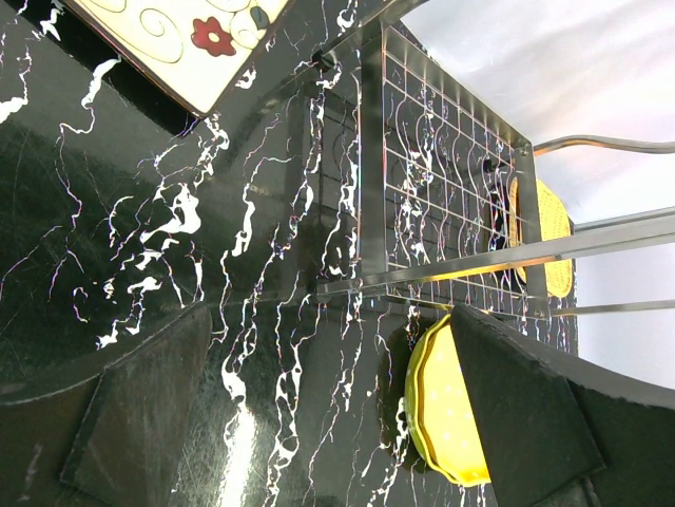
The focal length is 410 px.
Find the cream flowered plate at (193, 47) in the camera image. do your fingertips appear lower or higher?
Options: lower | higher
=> lower
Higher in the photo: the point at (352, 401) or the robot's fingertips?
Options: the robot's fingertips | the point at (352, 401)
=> the robot's fingertips
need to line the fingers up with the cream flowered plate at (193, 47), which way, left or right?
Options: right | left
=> left
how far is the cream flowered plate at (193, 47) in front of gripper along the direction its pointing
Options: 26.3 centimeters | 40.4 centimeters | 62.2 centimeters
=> 26.3 centimeters
